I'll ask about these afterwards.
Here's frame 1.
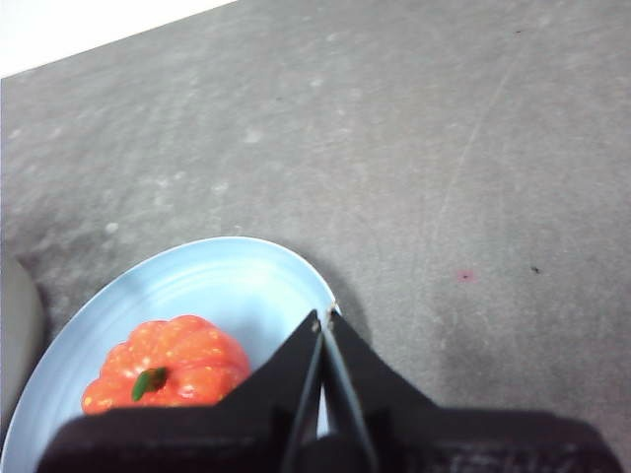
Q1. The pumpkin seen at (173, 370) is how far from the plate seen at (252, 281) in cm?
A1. 9.6 cm

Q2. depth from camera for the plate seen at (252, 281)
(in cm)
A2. 29.3 cm

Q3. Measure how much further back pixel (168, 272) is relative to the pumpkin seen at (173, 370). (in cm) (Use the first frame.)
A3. 10.2 cm

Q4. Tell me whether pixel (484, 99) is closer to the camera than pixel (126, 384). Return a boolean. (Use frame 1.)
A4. false

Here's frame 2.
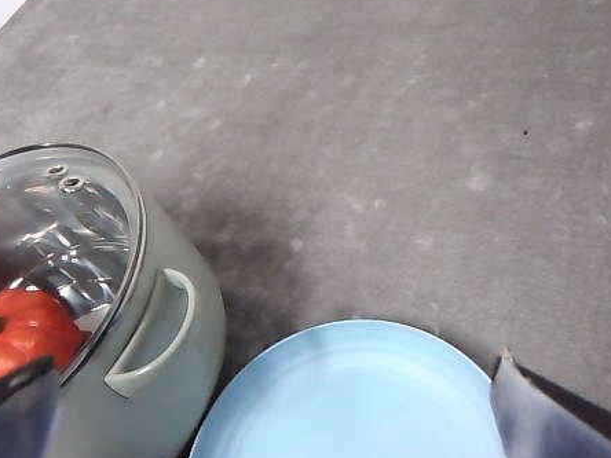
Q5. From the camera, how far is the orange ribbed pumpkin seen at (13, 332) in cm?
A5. 38.2 cm

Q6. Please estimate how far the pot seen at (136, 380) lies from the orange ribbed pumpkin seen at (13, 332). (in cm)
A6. 11.8 cm

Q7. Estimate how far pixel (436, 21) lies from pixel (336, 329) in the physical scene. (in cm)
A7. 34.3 cm

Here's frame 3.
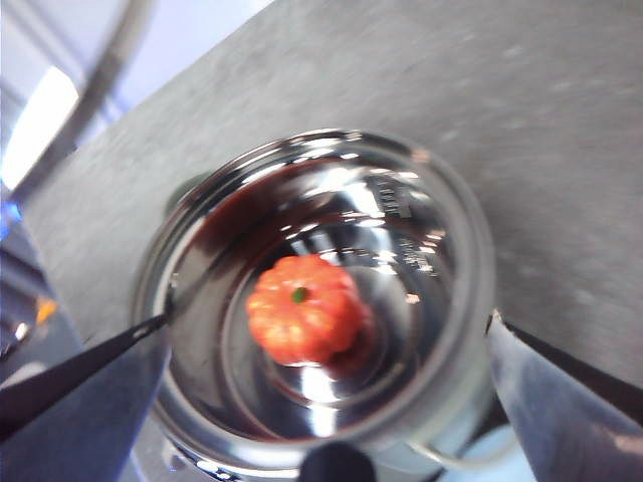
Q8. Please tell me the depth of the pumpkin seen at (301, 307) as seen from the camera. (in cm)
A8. 30.2 cm

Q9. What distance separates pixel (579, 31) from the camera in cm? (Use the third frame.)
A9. 50.3 cm

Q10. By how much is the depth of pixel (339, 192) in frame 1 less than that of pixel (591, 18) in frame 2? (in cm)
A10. 20.7 cm

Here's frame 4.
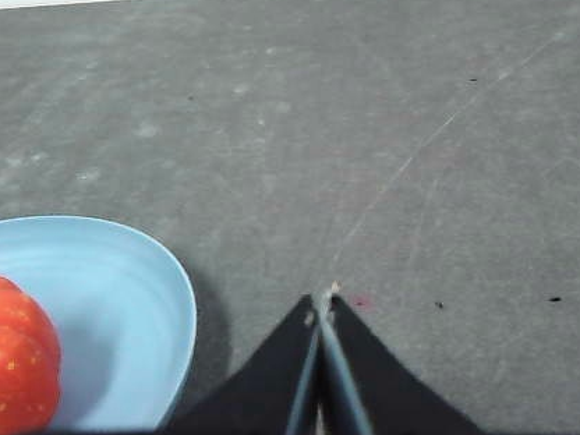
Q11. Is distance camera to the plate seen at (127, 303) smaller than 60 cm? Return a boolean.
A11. true

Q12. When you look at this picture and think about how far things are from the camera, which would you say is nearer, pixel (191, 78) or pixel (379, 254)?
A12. pixel (379, 254)

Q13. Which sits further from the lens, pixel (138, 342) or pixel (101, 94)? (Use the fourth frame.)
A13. pixel (101, 94)

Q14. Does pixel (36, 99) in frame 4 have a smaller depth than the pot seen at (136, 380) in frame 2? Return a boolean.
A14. false

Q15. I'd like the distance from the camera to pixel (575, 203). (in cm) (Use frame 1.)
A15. 26.6 cm

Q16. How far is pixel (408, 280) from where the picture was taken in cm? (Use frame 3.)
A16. 37.4 cm

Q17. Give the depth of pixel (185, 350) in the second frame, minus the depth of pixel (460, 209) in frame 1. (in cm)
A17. 4.8 cm

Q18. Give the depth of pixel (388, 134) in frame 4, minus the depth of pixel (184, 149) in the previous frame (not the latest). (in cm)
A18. -19.3 cm

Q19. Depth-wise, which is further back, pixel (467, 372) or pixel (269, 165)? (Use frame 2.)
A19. pixel (269, 165)

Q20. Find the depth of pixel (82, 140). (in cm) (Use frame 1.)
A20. 50.0 cm

